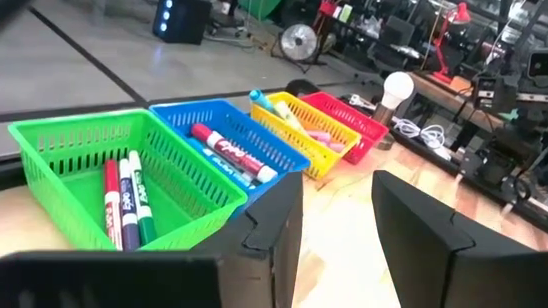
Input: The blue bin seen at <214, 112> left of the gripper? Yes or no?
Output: yes
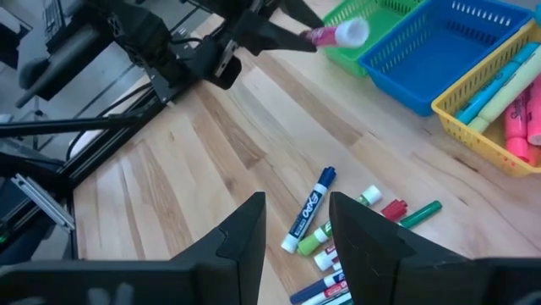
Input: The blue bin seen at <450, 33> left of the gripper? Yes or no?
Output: no
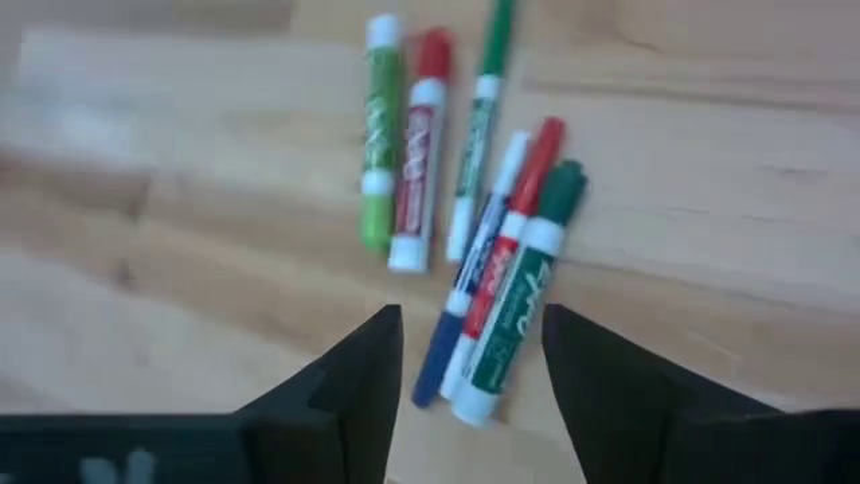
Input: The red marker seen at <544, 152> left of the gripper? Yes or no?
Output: no
